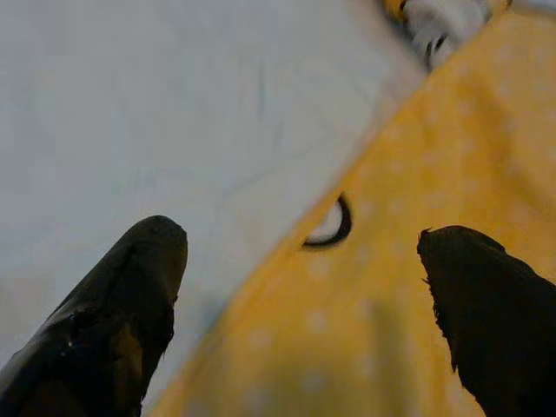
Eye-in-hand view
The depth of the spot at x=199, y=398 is 6 inches.
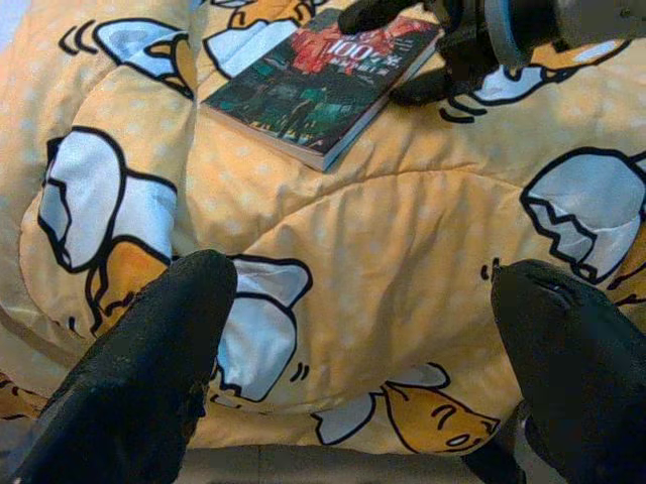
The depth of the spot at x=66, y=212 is 13 inches.
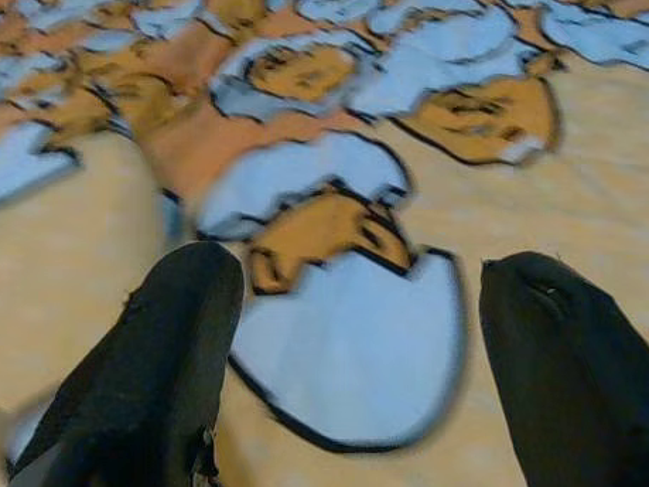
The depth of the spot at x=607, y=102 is 17 inches.
